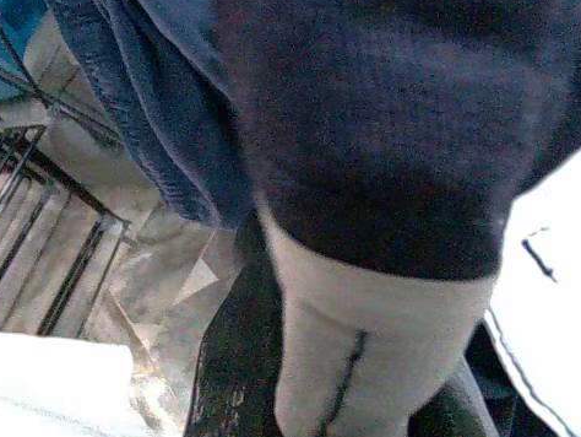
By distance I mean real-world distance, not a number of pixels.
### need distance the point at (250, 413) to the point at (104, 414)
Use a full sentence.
The point at (104, 414) lies at a distance from the point at (250, 413) of about 41.3 cm.

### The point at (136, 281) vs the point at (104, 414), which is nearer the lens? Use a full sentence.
In the depth comparison of the point at (136, 281) and the point at (104, 414), the closer one is the point at (104, 414).

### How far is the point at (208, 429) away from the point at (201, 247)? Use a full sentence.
The actual distance between the point at (208, 429) and the point at (201, 247) is close to 92.3 cm.

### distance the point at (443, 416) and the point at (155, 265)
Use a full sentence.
Between the point at (443, 416) and the point at (155, 265), the distance is 100.2 cm.

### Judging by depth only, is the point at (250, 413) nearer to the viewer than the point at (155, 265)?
Yes.

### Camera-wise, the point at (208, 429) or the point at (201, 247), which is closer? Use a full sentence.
Between the point at (208, 429) and the point at (201, 247), the one closer to the camera is the point at (208, 429).

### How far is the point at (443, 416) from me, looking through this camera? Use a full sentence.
The distance from the camera to the point at (443, 416) is 6.2 cm.

